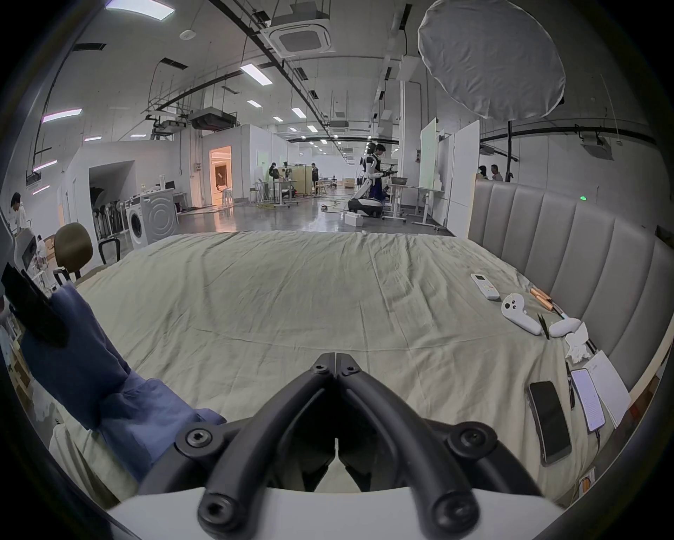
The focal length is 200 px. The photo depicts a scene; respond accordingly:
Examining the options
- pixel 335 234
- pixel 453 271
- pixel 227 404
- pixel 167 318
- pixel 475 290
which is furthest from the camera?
pixel 335 234

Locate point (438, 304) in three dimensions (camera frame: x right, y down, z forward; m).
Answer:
(0.245, 0.084, 0.438)

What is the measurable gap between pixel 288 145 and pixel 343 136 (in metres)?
2.070

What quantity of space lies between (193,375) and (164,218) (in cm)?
282.2

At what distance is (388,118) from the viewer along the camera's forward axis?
5.574m

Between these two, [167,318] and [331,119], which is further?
[331,119]

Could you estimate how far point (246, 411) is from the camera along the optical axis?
0.672 feet

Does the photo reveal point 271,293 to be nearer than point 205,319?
No

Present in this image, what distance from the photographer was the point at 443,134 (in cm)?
308.1

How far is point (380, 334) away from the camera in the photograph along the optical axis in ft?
1.167

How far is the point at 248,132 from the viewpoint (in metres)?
5.437

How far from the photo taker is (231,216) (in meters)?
4.409

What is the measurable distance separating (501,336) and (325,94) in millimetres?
8483

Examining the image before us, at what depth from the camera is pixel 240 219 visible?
162.45 inches

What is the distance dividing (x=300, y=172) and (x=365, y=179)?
3.594 m

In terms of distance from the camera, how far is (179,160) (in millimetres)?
5054

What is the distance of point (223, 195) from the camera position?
19.222 feet

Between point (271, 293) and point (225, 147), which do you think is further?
point (225, 147)

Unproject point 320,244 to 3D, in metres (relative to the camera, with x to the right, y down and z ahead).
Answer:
(-0.069, -0.105, 0.821)

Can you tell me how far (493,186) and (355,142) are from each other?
688.2 cm

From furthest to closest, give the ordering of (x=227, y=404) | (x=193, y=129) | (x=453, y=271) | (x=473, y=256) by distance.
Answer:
(x=193, y=129) > (x=473, y=256) > (x=453, y=271) > (x=227, y=404)

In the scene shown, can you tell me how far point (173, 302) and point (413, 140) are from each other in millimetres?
6251

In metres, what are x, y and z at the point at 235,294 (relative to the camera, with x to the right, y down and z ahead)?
(-0.257, 0.062, 0.458)
